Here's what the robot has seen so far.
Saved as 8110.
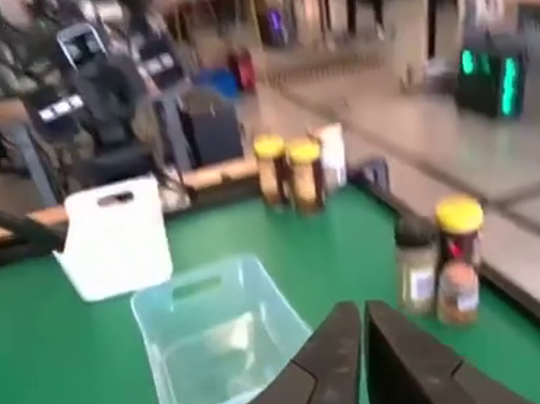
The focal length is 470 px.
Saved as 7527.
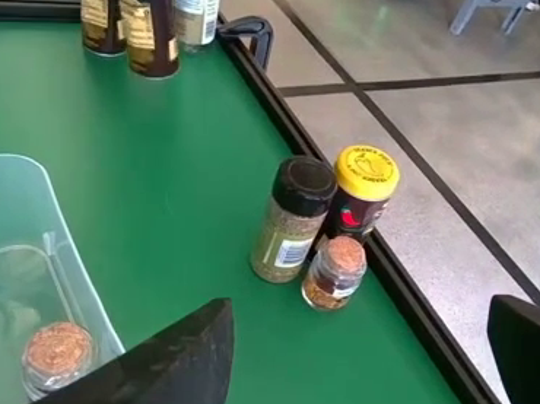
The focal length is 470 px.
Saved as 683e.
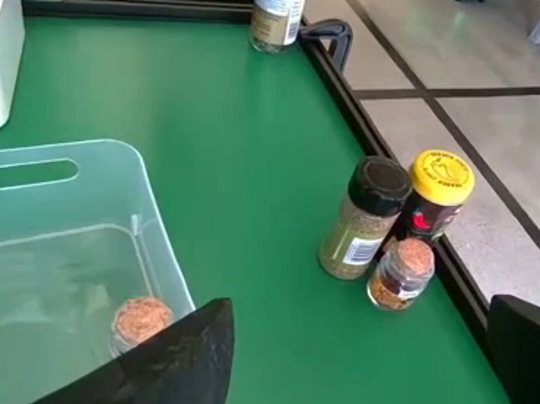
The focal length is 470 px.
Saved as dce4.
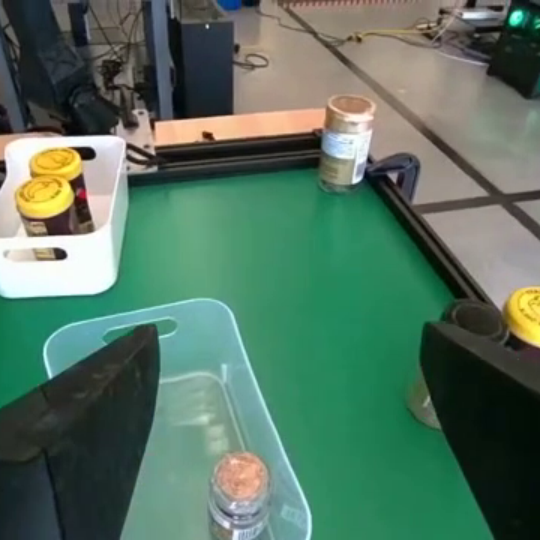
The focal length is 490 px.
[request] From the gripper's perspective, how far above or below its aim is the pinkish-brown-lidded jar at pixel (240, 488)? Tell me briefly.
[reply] 173 mm down in the tool frame.
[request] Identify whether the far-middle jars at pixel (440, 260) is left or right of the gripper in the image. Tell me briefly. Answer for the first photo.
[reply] Right for the far-middle jars at pixel (440, 260).
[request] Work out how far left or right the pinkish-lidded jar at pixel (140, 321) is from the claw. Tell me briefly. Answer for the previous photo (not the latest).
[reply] That's 112 mm to the left.
